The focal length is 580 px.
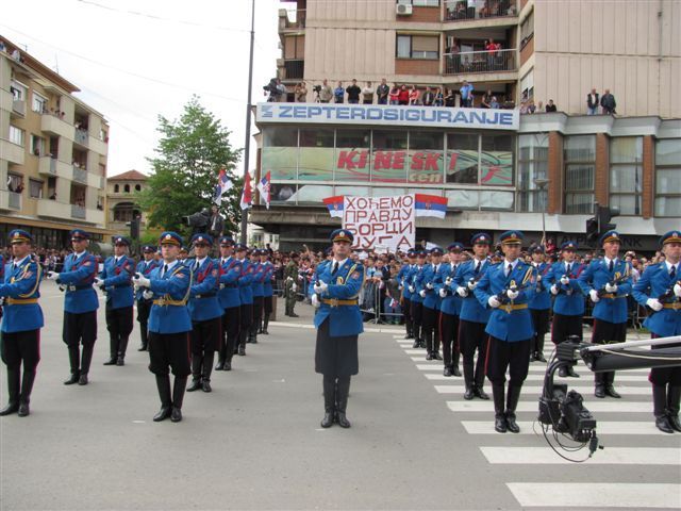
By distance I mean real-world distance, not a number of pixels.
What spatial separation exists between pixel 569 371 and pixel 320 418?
507cm

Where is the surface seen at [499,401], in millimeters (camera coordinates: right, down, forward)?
(1801, 1657, 6598)

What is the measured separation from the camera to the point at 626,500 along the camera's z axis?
4676 mm

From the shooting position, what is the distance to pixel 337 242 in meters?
6.98

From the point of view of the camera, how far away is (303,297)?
2464cm

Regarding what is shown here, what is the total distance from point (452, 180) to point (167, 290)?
23380 millimetres

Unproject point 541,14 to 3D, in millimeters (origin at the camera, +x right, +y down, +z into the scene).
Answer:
(9790, -11764, 28438)

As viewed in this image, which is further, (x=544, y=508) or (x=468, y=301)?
(x=468, y=301)

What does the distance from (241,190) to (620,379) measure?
35199 millimetres

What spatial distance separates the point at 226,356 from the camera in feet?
33.1

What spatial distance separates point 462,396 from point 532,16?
1036 inches

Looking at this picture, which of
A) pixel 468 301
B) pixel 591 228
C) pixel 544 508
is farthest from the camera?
pixel 591 228

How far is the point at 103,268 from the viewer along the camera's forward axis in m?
10.6

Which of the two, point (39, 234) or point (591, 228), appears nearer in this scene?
point (591, 228)

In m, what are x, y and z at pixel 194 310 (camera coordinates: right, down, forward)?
(-2.09, 0.78, 8.33)

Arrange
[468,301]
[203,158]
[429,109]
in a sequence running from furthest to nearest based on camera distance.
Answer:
[203,158] → [429,109] → [468,301]

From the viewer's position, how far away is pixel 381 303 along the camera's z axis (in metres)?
18.2

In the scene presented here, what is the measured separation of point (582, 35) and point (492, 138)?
681 cm

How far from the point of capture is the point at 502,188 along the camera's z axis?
28094mm

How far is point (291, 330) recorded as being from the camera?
15844 mm

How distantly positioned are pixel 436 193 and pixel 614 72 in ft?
35.2

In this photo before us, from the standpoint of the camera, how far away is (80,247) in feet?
28.9
